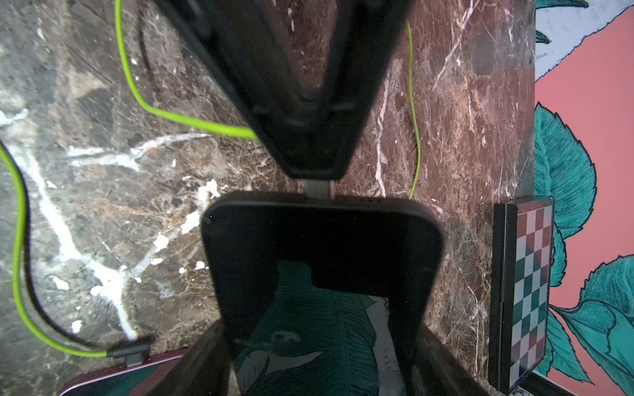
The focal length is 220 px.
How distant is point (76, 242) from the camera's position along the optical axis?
12.2 cm

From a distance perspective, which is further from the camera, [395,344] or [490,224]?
[490,224]

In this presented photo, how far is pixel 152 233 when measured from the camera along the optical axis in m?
0.14

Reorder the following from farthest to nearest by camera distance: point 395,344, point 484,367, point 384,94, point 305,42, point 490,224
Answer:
1. point 484,367
2. point 490,224
3. point 384,94
4. point 305,42
5. point 395,344

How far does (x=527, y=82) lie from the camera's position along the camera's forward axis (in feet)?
1.20

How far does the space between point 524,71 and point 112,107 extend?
1.738ft

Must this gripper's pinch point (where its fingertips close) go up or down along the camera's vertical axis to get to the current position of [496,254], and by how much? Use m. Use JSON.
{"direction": "down", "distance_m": 0.023}

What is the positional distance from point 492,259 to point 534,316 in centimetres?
13.7

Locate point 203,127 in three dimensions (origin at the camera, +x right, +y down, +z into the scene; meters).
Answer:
(-0.073, -0.047, 0.147)

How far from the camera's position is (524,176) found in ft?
1.26

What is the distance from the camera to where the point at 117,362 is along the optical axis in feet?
0.44

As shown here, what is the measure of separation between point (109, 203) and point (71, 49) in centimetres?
7.6

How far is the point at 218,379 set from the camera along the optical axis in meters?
0.08

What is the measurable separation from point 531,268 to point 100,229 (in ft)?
1.74

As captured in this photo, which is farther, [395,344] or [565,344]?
[565,344]

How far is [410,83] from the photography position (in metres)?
0.24

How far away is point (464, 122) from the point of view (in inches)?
11.34

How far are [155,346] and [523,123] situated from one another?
54.4 centimetres

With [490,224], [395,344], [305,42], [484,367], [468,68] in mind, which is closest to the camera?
[395,344]

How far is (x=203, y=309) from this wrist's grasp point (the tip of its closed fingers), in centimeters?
10.0

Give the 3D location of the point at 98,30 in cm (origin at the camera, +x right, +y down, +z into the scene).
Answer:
(-11.6, -8.7, 12.0)

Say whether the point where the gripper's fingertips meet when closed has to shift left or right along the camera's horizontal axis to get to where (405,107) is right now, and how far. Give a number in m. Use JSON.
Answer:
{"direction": "right", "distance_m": 0.096}

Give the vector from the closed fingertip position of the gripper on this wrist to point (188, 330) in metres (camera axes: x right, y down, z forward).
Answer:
(-0.086, 0.030, 0.056)

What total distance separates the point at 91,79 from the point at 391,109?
0.744 feet

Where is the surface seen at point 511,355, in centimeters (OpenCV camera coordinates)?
(30.6, 21.9, 34.3)

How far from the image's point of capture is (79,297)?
0.12 meters

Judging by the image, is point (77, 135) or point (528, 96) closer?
point (77, 135)
